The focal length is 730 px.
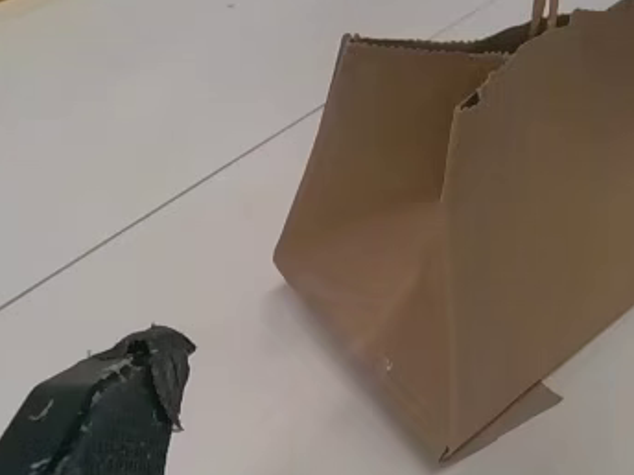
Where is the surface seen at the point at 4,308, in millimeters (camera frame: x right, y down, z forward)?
(-129, 30, 307)

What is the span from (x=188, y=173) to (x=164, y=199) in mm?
23

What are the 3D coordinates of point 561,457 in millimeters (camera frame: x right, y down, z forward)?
(81, 73, 230)

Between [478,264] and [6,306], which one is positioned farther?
[6,306]

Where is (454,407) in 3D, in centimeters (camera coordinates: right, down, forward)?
(4.3, 5.3, 22.1)

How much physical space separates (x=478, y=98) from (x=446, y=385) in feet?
0.303

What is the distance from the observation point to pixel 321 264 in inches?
10.44

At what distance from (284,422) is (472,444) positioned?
0.214 feet

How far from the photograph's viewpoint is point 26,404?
0.077 m

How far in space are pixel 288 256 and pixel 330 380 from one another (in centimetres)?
4.8

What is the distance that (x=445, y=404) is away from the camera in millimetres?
221

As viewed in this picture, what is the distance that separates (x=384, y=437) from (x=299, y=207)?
84 mm

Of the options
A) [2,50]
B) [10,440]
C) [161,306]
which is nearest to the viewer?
[10,440]

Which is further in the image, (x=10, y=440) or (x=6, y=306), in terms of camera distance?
(x=6, y=306)

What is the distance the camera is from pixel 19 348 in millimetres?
290

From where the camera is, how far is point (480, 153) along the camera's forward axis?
178 millimetres

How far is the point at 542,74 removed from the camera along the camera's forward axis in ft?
0.595

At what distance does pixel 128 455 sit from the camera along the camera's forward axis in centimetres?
8.1

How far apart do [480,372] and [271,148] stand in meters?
0.198

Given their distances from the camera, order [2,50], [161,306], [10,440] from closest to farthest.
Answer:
[10,440] → [161,306] → [2,50]

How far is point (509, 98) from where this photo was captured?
0.580ft

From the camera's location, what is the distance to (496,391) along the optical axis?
234 mm
